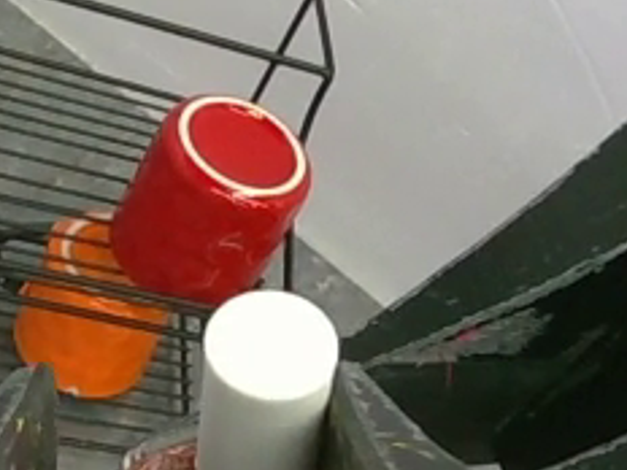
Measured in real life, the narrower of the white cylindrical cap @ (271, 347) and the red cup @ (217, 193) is the white cylindrical cap.
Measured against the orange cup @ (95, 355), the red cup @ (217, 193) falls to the right in the image.
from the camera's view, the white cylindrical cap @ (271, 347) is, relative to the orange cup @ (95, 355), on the right.
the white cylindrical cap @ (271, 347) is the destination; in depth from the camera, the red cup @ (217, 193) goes closer
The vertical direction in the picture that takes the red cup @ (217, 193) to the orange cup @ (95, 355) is down.
